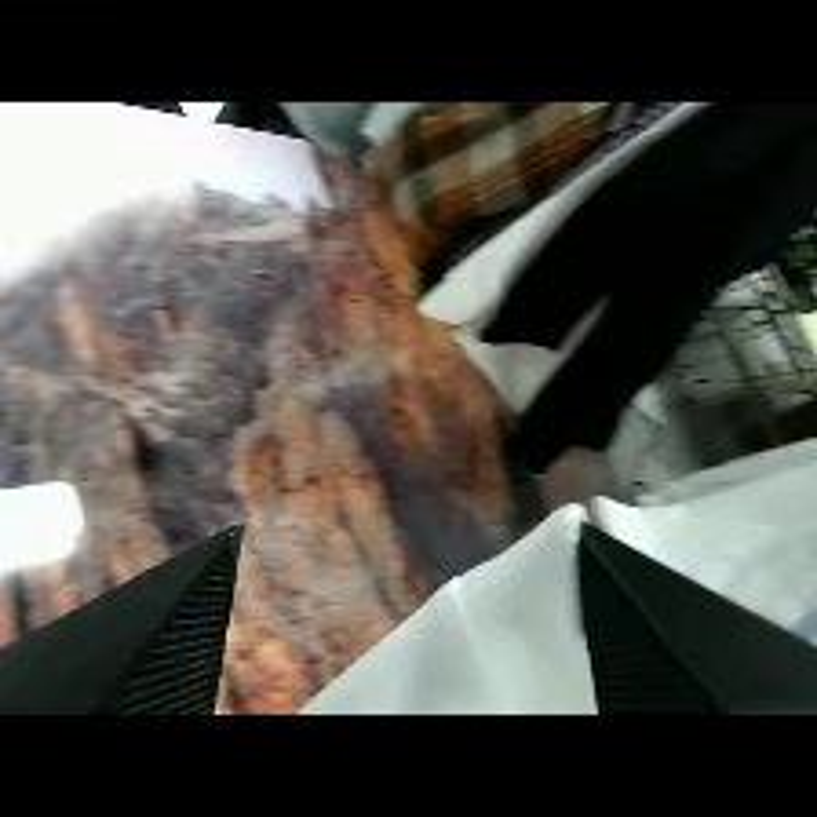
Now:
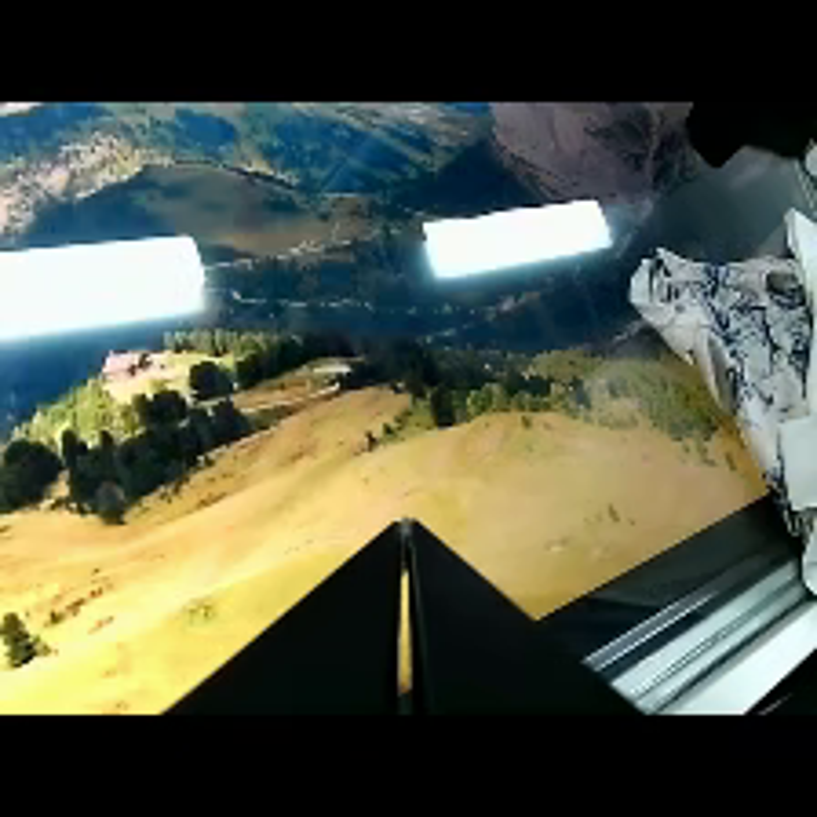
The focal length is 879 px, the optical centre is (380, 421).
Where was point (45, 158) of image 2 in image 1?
out of view
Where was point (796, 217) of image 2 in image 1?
[612, 510]
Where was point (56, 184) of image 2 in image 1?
out of view
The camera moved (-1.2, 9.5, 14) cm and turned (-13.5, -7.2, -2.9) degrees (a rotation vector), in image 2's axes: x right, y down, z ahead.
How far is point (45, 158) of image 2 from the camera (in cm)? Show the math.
Same point in image 1: out of view, so can't triangulate
Estimated depth ~ 55.1 cm
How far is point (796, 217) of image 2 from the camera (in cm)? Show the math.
Same point in image 1: (612, 510)
Lens distortion: small
Corrected for the turn = (612, 510) rotated by (13.5, 7.2, 2.9) degrees = (736, 316)
Parallax in y = 316 - 217 = 99 px
Pixels from centre = 316 - 421 = -105 px
Depth = (focal length * move down - pixels from centre * move ahead) / parallax = (879 * 9.5 - (-105) * 14) / 99 = (8350.5 - (-1470)) / 99 = 9820.5 / 99 = 99.2 cm
